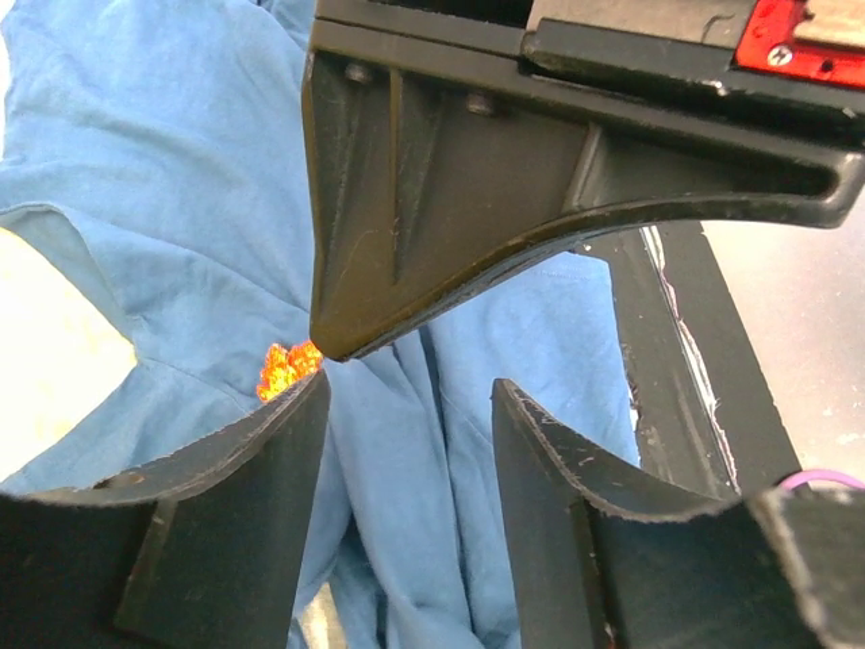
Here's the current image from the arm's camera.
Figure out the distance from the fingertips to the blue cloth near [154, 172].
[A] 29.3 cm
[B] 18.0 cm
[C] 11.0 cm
A
